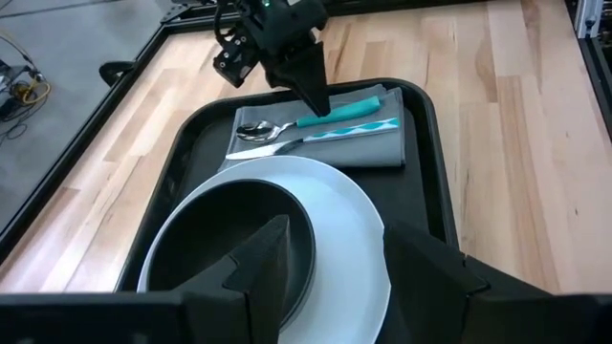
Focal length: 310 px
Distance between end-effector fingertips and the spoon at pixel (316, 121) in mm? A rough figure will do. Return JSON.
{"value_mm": 313}
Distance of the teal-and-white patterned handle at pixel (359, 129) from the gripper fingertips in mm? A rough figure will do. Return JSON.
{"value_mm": 288}
